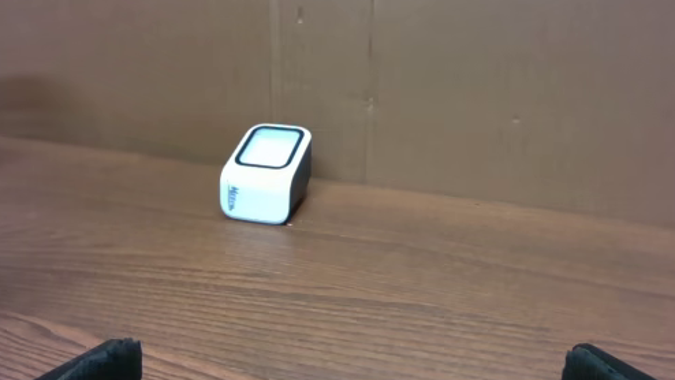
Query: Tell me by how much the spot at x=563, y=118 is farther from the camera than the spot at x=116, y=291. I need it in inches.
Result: 4.7
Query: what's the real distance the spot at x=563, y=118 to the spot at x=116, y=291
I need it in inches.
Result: 20.8
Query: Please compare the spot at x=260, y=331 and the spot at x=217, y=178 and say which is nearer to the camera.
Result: spot at x=260, y=331
